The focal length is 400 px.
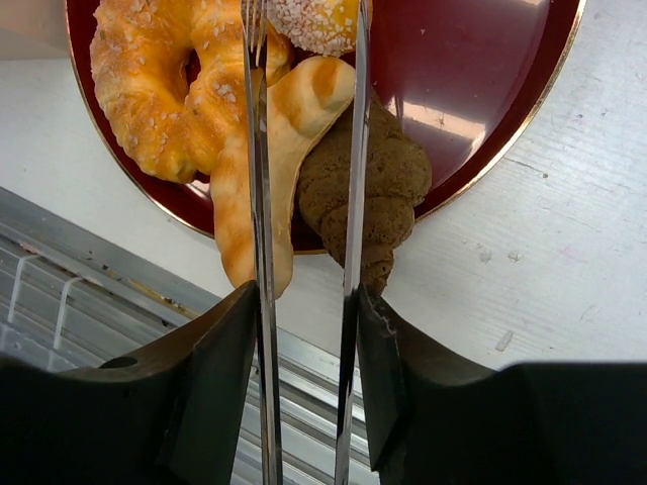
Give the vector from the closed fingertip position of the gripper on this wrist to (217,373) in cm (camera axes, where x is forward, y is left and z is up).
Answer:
(-6.3, 1.7, -1.1)

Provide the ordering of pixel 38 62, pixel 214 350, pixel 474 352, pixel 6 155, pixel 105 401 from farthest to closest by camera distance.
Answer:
pixel 6 155 > pixel 38 62 > pixel 474 352 > pixel 214 350 > pixel 105 401

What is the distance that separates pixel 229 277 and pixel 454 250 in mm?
134

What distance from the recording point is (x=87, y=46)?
0.26 m

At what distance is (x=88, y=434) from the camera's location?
0.05 m

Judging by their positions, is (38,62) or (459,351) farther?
(38,62)

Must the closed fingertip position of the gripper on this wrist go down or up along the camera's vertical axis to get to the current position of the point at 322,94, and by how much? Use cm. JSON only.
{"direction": "up", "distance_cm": 8.7}

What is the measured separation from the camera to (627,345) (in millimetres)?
219

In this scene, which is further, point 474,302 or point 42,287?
point 42,287

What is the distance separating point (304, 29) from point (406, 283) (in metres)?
0.15

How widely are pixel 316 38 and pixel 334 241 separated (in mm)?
90

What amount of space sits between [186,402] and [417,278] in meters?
0.20

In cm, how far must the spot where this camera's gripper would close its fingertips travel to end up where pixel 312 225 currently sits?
5.8

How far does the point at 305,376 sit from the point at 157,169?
172 mm

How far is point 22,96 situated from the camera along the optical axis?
12.02 inches

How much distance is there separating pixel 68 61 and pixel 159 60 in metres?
0.11

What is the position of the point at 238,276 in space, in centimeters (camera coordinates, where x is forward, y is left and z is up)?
(17.7, 3.8, -1.3)

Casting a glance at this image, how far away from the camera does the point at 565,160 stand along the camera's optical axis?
215 mm

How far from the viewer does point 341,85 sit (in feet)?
0.58

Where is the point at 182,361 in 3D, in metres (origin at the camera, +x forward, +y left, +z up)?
(0.075, 0.027, -0.021)

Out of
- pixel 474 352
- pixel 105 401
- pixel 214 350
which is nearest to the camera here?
pixel 105 401

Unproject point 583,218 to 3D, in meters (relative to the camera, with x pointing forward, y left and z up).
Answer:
(0.216, -0.143, 0.016)

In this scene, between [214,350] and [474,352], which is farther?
[474,352]

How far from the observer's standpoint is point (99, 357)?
1.068 ft

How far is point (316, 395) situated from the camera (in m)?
0.28

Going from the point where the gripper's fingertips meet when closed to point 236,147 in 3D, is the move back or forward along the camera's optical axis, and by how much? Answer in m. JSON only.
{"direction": "forward", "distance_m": 0.045}

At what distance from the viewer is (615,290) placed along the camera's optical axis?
0.712 feet
